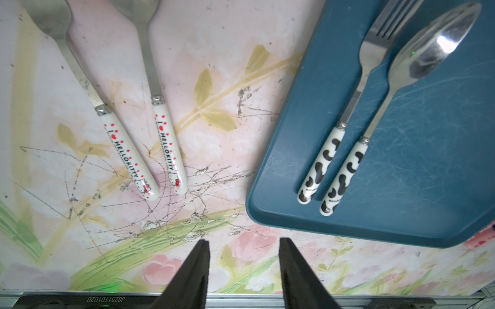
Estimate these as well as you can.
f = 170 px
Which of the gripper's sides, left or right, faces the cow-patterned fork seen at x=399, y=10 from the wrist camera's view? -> right
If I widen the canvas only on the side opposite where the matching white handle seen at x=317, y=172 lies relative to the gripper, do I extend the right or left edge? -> left
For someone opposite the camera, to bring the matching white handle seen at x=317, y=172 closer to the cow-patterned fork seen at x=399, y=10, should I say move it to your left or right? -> left
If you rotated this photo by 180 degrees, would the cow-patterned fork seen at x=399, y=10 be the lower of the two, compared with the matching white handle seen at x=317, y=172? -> yes
